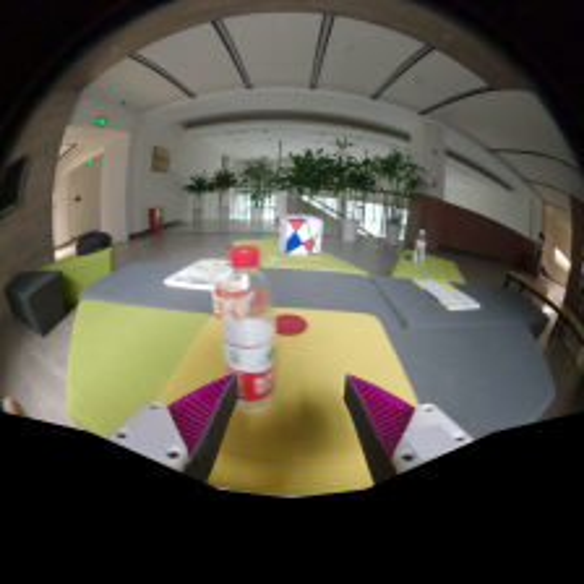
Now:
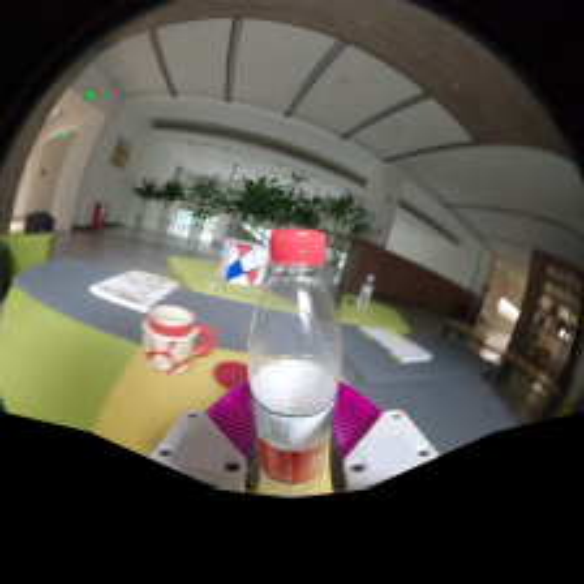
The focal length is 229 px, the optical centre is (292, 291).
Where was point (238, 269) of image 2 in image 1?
[296, 241]
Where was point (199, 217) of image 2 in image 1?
[257, 199]
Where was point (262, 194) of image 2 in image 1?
[311, 166]
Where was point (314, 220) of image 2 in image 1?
[368, 181]
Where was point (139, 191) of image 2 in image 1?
[190, 188]
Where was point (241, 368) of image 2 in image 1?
[291, 319]
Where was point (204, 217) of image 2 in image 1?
[262, 198]
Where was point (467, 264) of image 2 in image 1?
[523, 211]
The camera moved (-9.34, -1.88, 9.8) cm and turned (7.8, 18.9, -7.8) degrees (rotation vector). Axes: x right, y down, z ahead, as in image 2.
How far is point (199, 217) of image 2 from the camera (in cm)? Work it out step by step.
Match in image 1: (257, 199)
Lens distortion: too large to triangulate
Depth: about 544.1 cm
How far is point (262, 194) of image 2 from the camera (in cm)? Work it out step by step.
Match in image 1: (311, 166)
Lens distortion: too large to triangulate
Depth: about 363.1 cm
